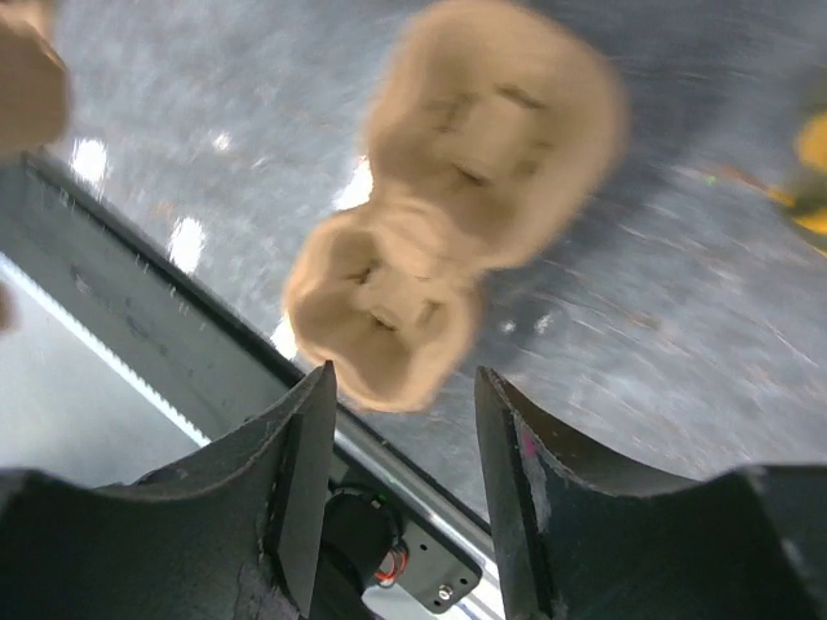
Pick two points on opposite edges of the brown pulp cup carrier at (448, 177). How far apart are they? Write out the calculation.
Real size ≈ 21.1 cm
Endpoints: (310, 358), (563, 29)
Size in pixels = √((563 - 310)² + (358 - 29)²) = 415 px
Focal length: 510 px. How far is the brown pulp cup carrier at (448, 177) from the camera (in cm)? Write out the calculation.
Depth = focal length · real size / size in pixels = 510 · 21.1 / 415 = 25.9 cm
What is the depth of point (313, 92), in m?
0.319
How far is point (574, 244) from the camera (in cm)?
28.7
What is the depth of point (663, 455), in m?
0.307
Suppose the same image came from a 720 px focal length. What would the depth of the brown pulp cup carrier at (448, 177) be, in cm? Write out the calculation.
Depth = focal length · real size / size in pixels = 720 · 21.1 / 415 = 36.6 cm
